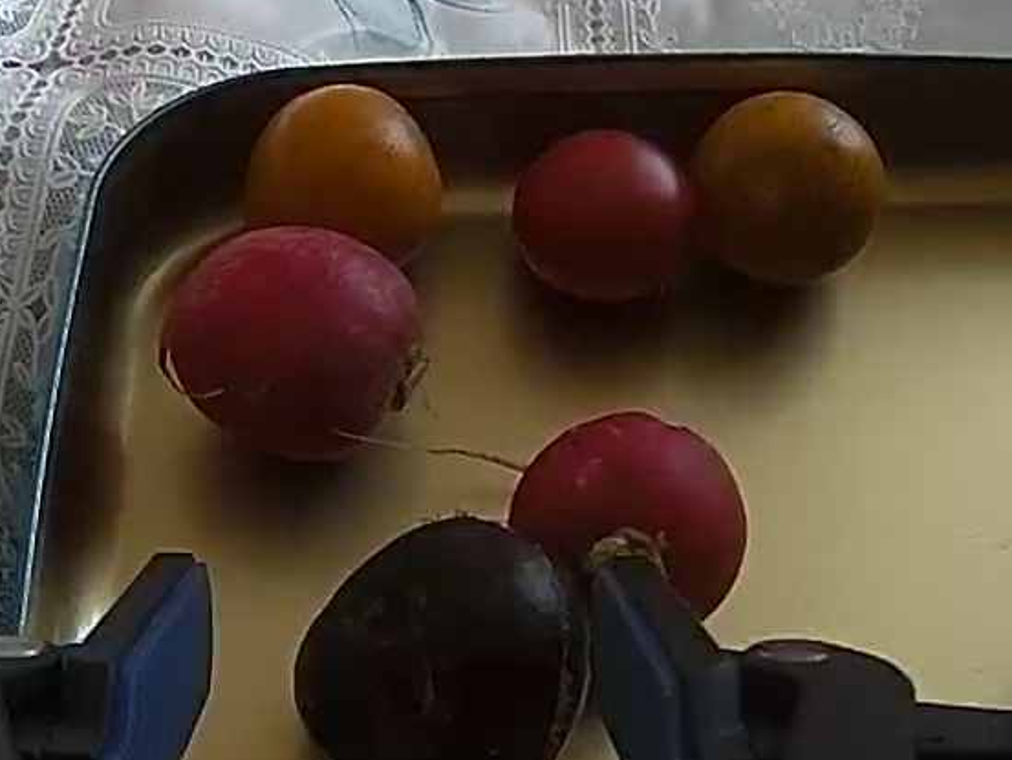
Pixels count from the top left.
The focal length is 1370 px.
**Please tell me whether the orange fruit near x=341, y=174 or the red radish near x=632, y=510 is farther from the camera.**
The orange fruit

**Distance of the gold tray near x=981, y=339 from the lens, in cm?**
26.5 centimetres

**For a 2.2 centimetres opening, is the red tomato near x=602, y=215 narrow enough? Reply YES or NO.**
NO

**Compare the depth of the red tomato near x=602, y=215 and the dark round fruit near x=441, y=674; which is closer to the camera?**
The dark round fruit

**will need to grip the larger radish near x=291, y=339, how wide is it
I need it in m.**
0.045 metres

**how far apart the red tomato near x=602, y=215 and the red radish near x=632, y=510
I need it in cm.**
7.3 centimetres

